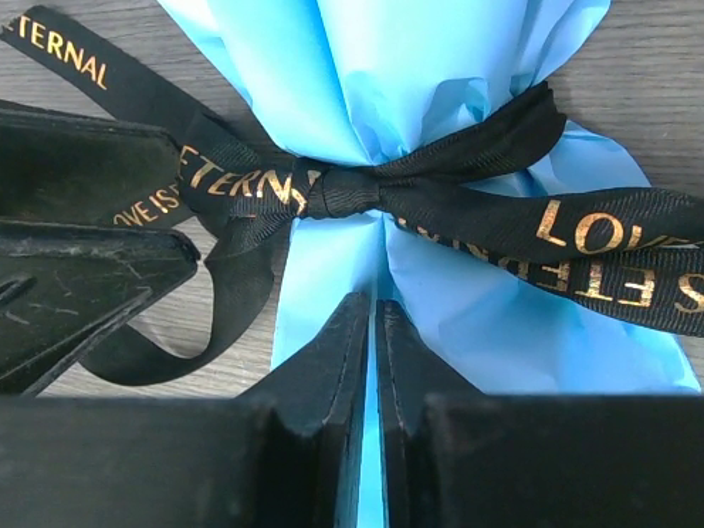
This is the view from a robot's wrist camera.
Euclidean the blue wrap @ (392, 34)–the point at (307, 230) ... 5cm.
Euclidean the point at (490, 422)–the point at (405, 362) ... 6cm.
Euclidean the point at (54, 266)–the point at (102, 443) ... 11cm.
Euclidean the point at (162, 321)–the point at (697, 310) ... 21cm.
